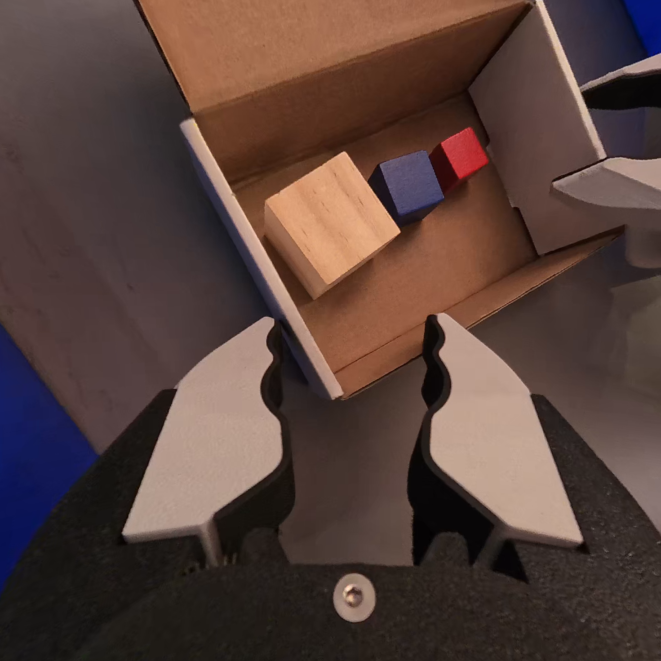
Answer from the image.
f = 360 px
**Question:** In this photo, does point (199, 196) lie less than 0.1 metres from the point the shot was taken from? Answer yes or no.
**Answer:** no

**Question:** Point (485, 279) to point (501, 260), how far in m? Tell me briefly.
**Answer:** Approximately 0.015 metres.

**Question:** Are the camera and point (485, 279) separated by more than 0.46 metres? Answer yes or no.
**Answer:** no

**Question:** Tell me how far into the scene point (186, 383) sits, measured from the camera. I need it in m. Tell me briefly.
**Answer:** Somewhere near 0.095 metres.

**Question:** does point (501, 260) sit closer to the lens than point (514, 380) does
Answer yes or no.
**Answer:** no

**Question:** Please identify which of point (232, 267) and point (486, 362) is nearest the camera. Answer in a sentence.
**Answer:** The closer one is point (486, 362).

